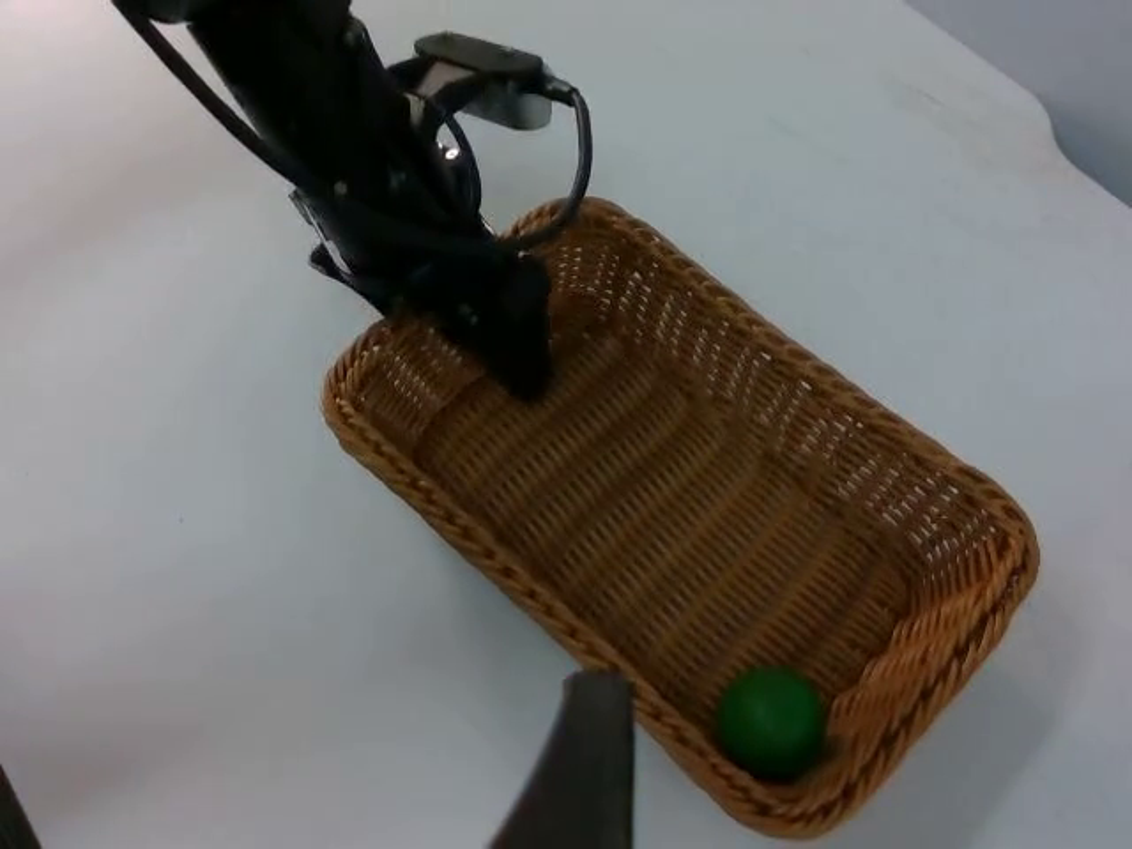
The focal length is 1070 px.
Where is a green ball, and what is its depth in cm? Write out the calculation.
Pixel: (773, 718)
Edge pixels: (770, 667), (770, 779)
Span in the image = 779 − 667 = 112 px
Physical span ≈ 4.4 cm
Distance = focal length × physical span ÷ span in the image = 1070 × 4.4 ÷ 112 = 42.0 cm
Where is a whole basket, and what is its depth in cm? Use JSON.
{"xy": [673, 513], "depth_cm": 52.7}
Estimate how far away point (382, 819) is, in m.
0.457
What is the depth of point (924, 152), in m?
0.680
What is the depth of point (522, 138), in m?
0.676
